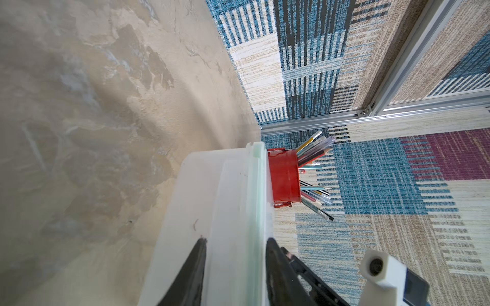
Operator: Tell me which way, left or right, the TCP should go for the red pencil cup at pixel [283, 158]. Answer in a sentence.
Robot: To reach the red pencil cup, the hand has to go right.
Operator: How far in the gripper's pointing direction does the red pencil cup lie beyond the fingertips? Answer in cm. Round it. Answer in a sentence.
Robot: Along the tool axis, the red pencil cup sits beyond the tool tip by 20 cm.
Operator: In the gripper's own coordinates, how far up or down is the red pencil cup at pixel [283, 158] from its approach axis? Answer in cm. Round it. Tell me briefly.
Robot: Move the gripper 6 cm down.
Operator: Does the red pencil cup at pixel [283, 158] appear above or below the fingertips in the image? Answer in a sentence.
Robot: The red pencil cup at pixel [283, 158] appears above the fingertips in the image.
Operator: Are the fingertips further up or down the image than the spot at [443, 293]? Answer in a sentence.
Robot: The fingertips are further up in the image.
